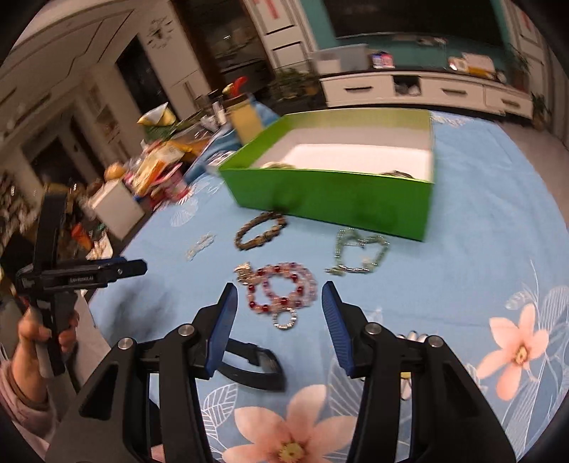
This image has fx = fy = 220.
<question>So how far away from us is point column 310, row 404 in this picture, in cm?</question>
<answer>13.0</answer>
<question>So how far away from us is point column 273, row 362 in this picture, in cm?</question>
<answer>14.1</answer>
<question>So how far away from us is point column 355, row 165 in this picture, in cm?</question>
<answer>32.0</answer>
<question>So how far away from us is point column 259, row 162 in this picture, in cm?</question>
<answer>36.9</answer>
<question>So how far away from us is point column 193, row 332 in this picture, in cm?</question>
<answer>7.0</answer>
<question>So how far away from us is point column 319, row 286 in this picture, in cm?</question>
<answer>20.6</answer>
